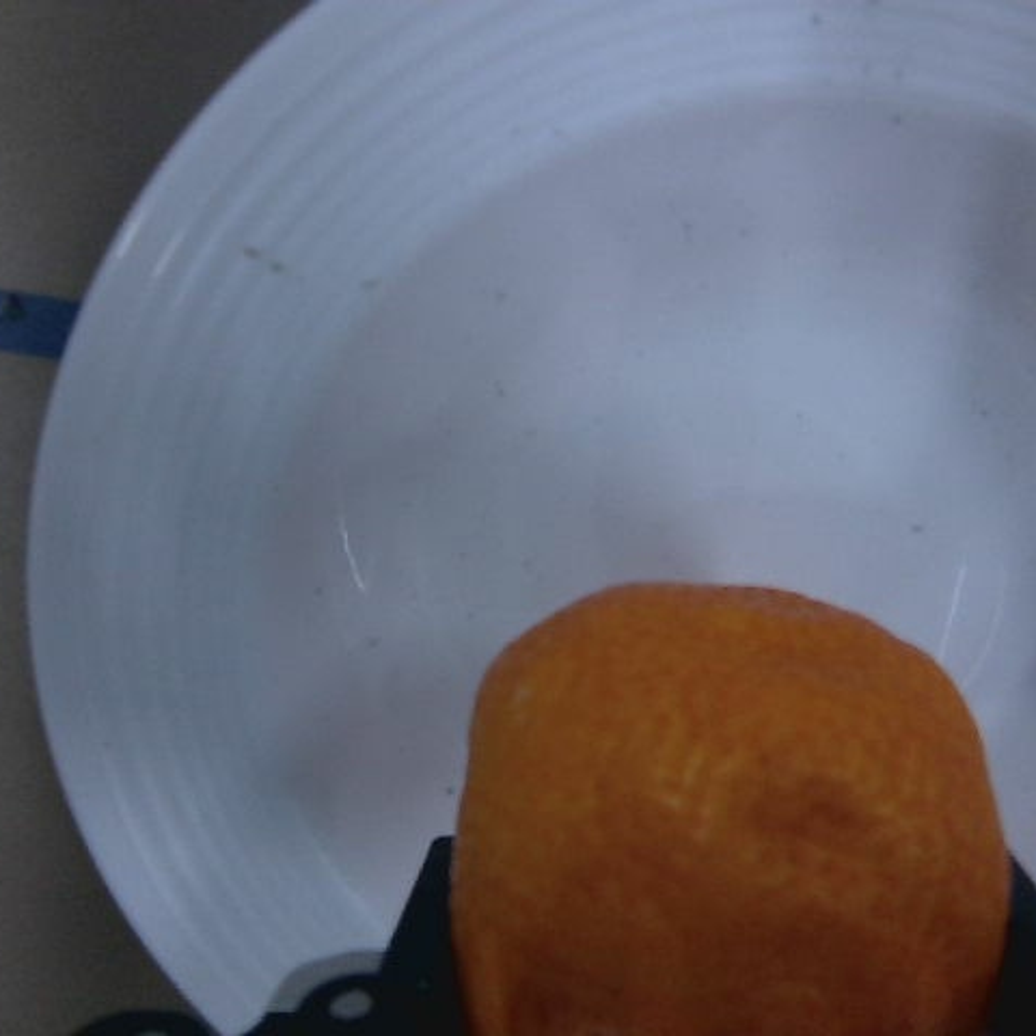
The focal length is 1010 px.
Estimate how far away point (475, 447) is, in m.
0.180
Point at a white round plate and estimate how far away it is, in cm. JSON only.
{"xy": [894, 311], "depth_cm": 17.6}
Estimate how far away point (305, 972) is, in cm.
11.3
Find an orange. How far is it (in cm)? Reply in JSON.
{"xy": [732, 832], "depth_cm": 11.5}
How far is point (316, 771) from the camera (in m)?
0.187
